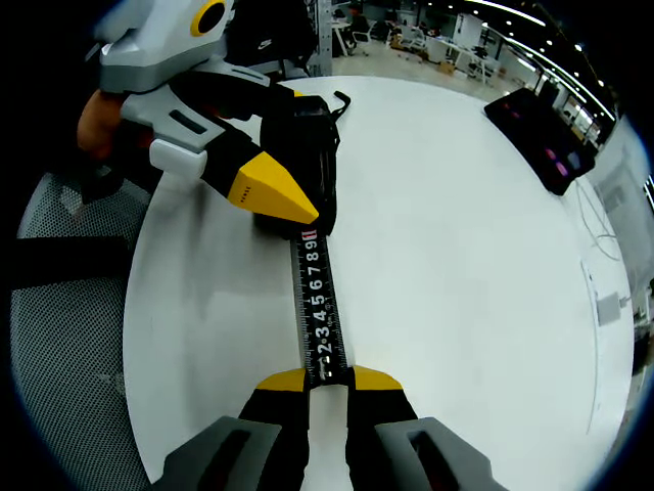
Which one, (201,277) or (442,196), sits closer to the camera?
(201,277)

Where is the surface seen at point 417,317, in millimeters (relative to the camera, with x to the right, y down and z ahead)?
(62, 39, 139)

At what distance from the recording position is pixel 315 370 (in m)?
0.109

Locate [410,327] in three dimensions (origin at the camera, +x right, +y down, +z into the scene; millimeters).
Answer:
(56, 46, 137)

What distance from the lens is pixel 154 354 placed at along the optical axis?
0.127m

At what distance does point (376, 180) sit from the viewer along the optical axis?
0.618 ft

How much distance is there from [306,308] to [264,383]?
51mm

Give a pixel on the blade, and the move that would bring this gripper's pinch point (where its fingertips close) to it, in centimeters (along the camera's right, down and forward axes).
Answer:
(318, 297), offset (-1.0, -4.1, 0.0)

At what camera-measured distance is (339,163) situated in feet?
0.652

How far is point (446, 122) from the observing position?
0.802ft

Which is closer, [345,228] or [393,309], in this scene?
[393,309]

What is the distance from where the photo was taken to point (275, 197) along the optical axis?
0.111 m

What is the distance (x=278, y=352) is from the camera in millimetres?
133

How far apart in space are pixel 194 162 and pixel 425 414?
0.208 metres

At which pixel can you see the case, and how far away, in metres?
(302, 143), 0.115 metres

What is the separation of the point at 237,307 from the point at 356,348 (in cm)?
8.8

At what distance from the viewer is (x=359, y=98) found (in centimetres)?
26.4

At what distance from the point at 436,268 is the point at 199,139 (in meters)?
0.179

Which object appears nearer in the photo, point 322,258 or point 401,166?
point 322,258

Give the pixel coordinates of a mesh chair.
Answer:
(62,339)
